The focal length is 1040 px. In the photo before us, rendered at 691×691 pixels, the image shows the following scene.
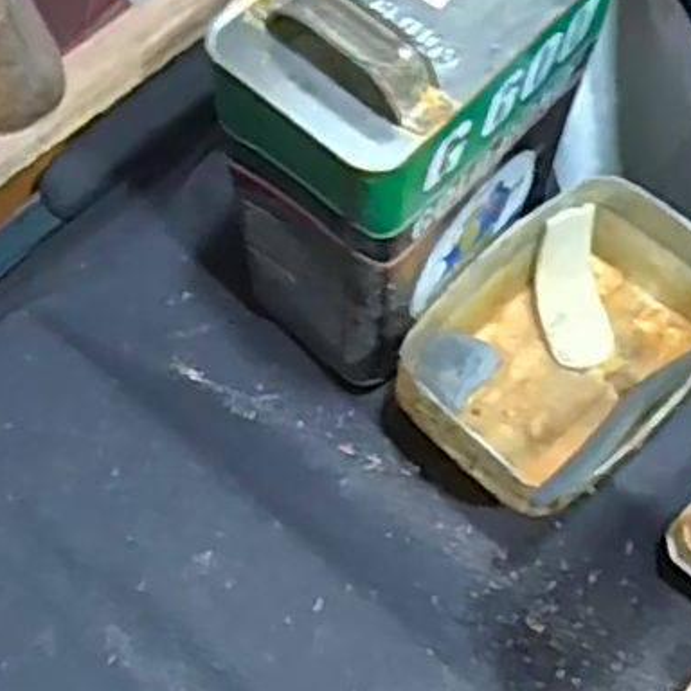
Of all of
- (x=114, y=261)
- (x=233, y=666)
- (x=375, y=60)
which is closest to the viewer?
(x=375, y=60)

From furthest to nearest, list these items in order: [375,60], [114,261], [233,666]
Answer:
1. [114,261]
2. [233,666]
3. [375,60]

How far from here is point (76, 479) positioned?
1.902 feet

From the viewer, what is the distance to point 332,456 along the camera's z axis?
63.6cm

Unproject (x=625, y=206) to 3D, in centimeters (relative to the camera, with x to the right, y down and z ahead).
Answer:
(15.9, -8.0, 61.9)

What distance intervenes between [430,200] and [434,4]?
3.19 inches

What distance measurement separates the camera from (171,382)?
650 millimetres

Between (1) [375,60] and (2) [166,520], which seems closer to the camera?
(1) [375,60]

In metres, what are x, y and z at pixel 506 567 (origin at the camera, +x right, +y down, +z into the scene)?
(0.091, 0.128, 0.607)

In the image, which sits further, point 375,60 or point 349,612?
point 349,612

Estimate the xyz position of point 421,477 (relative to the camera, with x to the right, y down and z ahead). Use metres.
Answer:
(0.045, 0.079, 0.628)

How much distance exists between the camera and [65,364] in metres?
0.625

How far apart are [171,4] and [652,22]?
41.4cm

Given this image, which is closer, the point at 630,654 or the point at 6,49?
the point at 6,49

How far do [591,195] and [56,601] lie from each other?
0.381m

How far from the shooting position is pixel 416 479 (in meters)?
0.628

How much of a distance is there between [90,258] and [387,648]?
0.298 m

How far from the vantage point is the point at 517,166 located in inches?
22.24

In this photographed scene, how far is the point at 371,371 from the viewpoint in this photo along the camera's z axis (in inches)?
23.47

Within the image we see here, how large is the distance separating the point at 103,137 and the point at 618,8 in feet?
1.308

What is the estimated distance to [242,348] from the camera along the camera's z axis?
679 millimetres

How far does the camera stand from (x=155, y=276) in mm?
665

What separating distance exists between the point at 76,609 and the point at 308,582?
0.128 m
